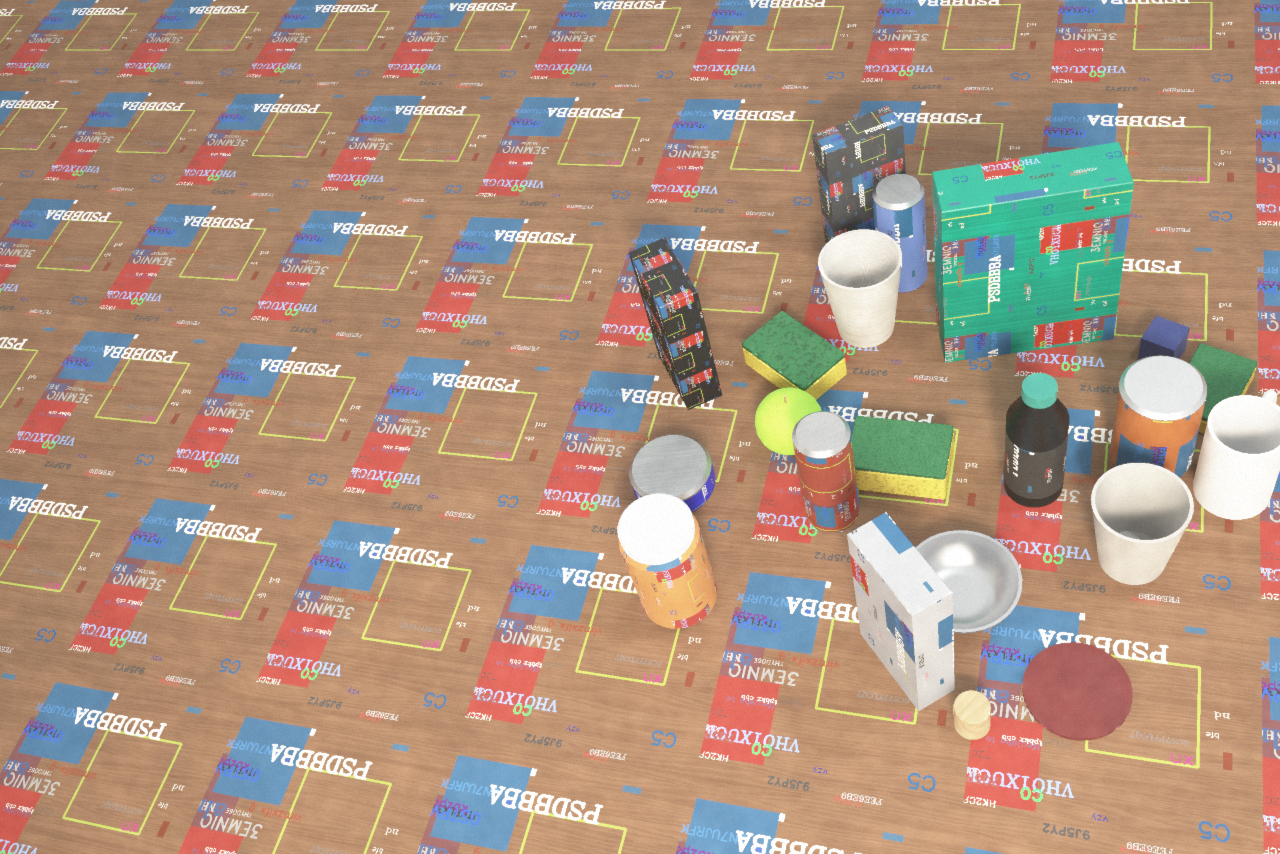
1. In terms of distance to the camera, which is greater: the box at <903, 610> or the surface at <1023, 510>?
surface at <1023, 510>
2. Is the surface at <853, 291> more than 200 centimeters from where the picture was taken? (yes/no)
no
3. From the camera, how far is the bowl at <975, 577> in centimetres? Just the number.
121.5
